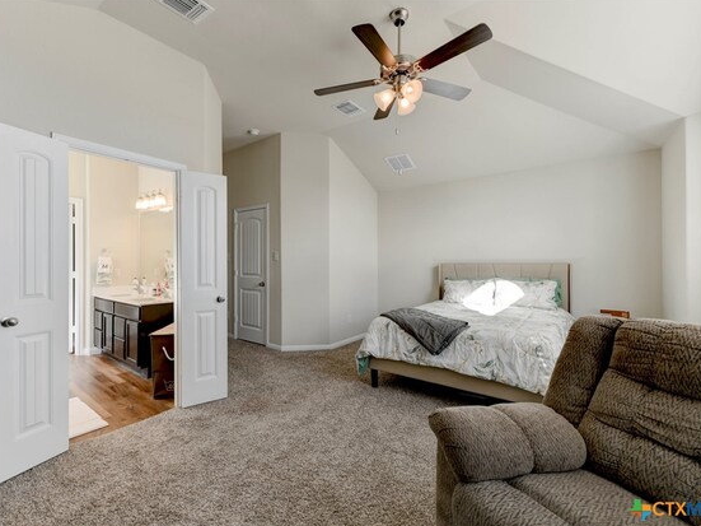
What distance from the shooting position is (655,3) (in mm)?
2356

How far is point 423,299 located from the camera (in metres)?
5.59

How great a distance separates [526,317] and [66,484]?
379 centimetres

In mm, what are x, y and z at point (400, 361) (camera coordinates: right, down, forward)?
(450, 904, 3221)

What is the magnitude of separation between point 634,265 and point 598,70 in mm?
2375

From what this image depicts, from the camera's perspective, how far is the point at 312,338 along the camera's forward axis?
481cm

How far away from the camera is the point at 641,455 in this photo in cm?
124

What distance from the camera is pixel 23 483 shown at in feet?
5.97

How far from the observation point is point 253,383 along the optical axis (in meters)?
3.44

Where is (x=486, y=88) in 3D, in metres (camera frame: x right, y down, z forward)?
(1.37, -1.77, 3.62)

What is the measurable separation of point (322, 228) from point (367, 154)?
1313mm

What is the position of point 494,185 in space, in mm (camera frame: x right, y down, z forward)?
(2017, -1096, 5029)

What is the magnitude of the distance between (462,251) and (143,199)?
4640 millimetres

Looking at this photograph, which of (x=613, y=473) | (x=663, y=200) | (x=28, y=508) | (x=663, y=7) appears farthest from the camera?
(x=663, y=200)

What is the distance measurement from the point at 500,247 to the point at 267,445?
4032 millimetres

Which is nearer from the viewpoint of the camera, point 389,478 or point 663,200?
point 389,478

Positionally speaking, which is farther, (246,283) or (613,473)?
(246,283)

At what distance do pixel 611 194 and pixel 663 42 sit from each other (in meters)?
2.04

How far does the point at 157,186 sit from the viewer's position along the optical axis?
15.4ft

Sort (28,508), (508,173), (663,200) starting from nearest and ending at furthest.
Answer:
(28,508) < (663,200) < (508,173)

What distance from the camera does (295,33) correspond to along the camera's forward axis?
2.79 meters

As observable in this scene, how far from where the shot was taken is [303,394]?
3.20m

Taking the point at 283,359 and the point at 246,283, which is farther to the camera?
the point at 246,283
